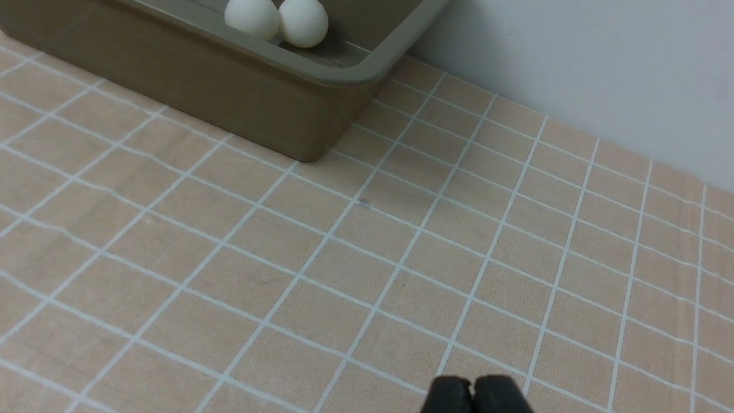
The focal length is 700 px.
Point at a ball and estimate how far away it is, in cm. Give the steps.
Position in the image: (300, 9)
Edges: (281, 23), (328, 18)
Apparent size = sqrt((328 - 281)^2 + (23 - 18)^2) = 47 px
Real size ≈ 3.8 cm
Distance from the camera = focal length * real size / apparent size = 700 * 3.8 / 47 = 56.6 cm
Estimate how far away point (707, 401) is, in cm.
42.7
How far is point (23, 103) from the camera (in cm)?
44.9
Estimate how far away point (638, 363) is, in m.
0.435
